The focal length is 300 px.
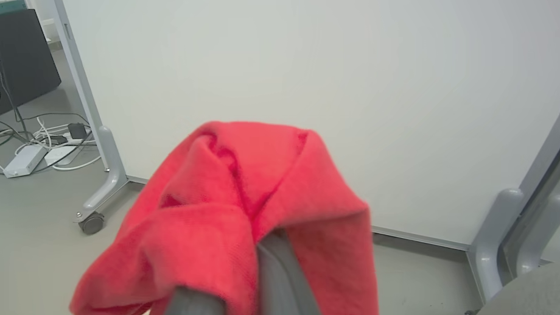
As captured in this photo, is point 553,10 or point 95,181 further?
point 95,181

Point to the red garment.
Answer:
(248, 227)

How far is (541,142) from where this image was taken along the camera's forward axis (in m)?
0.527

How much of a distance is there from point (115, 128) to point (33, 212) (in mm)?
394

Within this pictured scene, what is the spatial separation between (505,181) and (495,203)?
2.02 inches

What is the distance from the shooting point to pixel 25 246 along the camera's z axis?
2.288 ft

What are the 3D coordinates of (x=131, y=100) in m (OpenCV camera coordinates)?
(-0.364, -0.140, 0.701)

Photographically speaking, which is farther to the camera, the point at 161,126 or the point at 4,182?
the point at 4,182

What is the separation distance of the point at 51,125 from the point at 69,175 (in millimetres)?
510

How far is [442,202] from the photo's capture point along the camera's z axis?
2.072ft

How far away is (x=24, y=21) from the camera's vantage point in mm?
1445

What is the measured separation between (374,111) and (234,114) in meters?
0.279

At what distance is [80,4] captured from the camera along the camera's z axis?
60.3cm

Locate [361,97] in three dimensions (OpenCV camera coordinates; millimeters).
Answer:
(144, -108, 563)

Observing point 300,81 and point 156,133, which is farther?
point 156,133

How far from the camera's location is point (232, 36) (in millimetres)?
563

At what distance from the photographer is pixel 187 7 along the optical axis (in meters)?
0.555

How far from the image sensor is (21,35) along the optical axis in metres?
1.443
